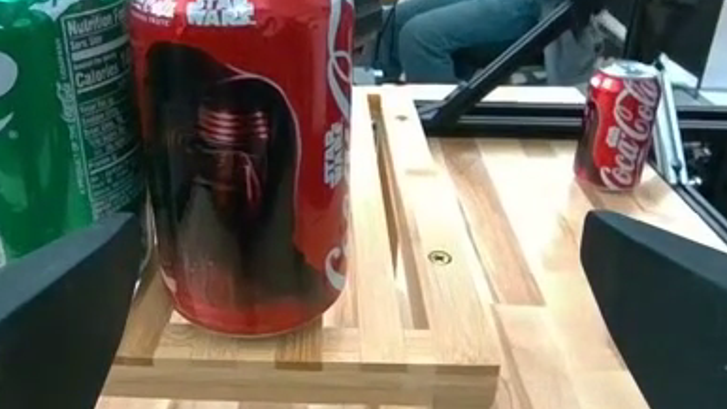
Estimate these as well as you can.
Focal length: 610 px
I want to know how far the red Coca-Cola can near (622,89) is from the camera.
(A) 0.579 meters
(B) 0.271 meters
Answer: (A)
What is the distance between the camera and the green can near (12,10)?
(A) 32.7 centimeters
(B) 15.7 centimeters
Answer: (B)
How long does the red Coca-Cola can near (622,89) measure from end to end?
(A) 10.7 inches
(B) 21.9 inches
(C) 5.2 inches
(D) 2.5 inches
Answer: (C)
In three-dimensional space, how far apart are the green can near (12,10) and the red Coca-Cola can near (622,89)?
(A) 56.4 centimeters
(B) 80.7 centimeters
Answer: (A)
